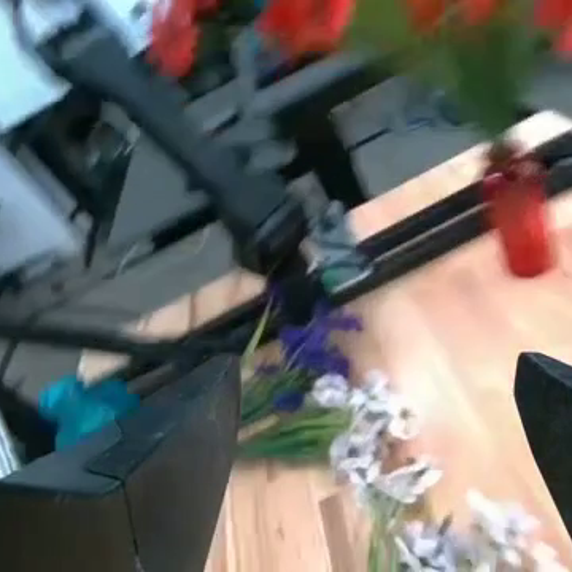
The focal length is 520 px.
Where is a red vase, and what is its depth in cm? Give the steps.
Pixel: (515, 173)
Edges: (488, 216), (545, 211)
Apparent size = √((545 - 488)² + (216 - 211)²) = 57 px
Physical size ≈ 5.0 cm
Distance = focal length · physical size / apparent size = 520 · 5.0 / 57 = 45.6 cm
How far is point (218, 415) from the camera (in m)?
0.087
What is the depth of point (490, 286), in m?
0.525
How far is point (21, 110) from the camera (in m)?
2.762
